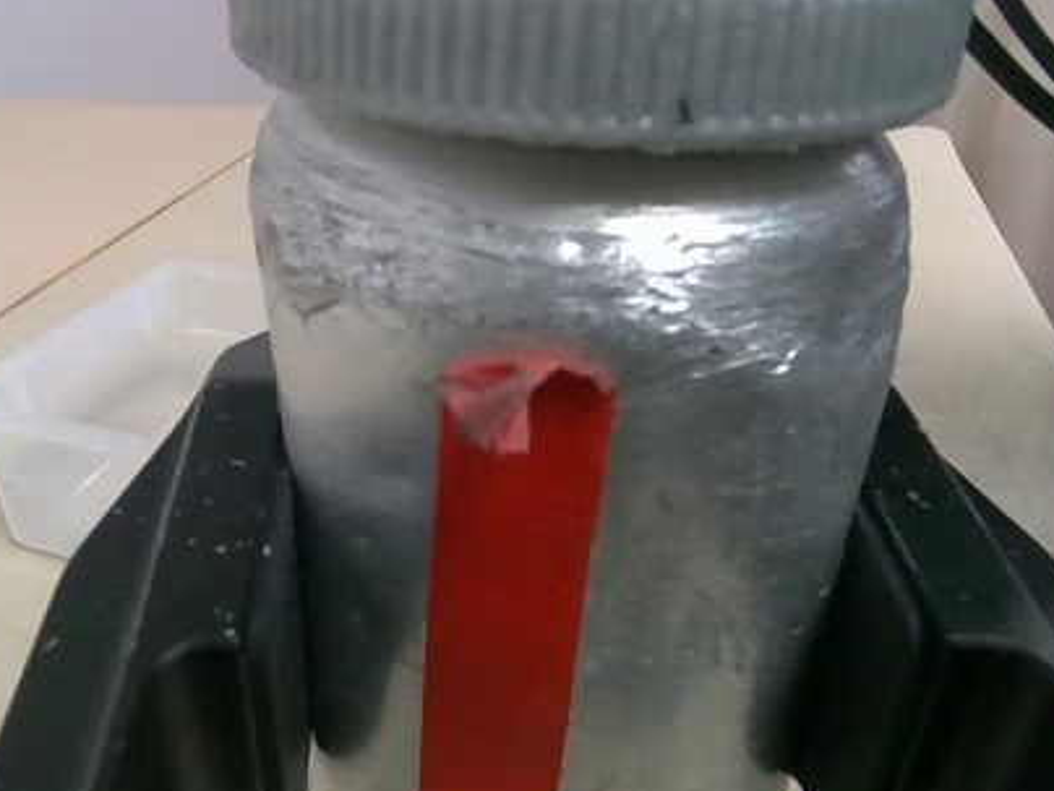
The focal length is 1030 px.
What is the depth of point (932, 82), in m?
0.057
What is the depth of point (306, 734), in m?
0.073
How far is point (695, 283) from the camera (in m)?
0.056
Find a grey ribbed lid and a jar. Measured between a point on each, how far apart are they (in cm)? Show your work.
Grey ribbed lid: at (802, 40), depth ≈ 5.3 cm
Jar: at (570, 137), depth ≈ 5.3 cm
Gap in the image plane ≈ 1.3 cm
Depth gap = 5.3 − 5.3 = 0.0 cm
Straight-line distance = √(gap in the image plane² + depth gap²) = √(1.3² + 0.0²) = 1.3 cm
